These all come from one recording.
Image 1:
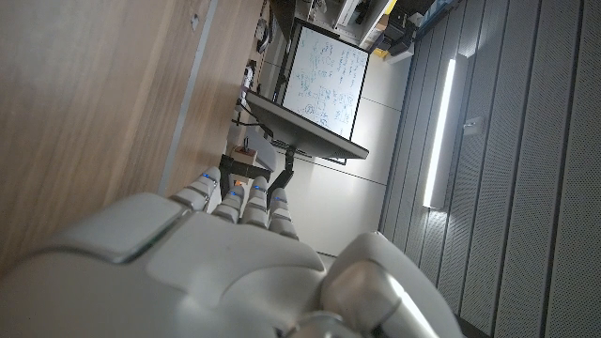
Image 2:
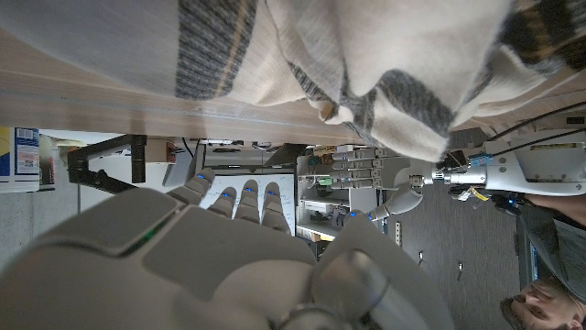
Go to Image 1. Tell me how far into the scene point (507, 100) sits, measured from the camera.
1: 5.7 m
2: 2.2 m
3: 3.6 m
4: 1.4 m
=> 4: 1.4 m
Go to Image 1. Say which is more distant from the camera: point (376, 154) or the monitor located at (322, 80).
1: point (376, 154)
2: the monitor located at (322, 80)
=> 1: point (376, 154)
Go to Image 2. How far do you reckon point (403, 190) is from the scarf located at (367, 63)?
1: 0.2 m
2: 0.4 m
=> 2: 0.4 m
